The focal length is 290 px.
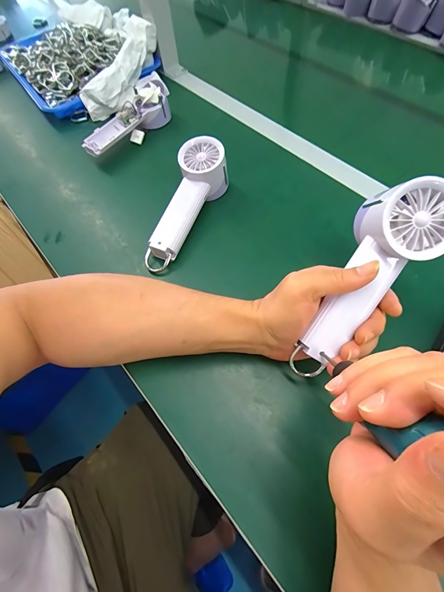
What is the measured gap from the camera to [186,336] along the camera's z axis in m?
0.28

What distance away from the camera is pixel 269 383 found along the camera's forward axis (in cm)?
31.3

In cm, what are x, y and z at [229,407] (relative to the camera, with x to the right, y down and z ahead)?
(0.8, 11.6, 30.3)

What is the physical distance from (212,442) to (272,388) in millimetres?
82

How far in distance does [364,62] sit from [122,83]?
0.64 m

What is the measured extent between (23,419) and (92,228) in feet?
3.01

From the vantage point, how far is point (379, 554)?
0.15m

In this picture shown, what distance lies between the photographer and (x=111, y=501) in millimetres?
394

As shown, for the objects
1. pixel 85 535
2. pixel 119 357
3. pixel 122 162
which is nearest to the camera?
pixel 119 357

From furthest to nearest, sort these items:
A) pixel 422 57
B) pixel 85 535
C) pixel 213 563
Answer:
pixel 213 563, pixel 422 57, pixel 85 535

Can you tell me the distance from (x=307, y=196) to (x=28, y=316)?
0.37 meters

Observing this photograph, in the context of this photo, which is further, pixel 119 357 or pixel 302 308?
pixel 119 357

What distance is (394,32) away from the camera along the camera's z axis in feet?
2.12

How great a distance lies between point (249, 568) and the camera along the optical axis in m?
0.82

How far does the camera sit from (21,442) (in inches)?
39.53

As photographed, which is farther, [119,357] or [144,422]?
[144,422]

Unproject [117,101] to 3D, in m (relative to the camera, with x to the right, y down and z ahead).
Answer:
(-0.197, -0.366, 0.548)

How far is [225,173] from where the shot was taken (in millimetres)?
412

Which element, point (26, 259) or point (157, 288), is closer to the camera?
point (157, 288)

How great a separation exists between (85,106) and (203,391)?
557 millimetres

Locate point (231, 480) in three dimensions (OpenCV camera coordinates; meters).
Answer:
(0.009, 0.174, 0.275)

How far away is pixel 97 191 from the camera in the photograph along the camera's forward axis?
475 mm

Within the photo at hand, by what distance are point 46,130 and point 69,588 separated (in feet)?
2.26
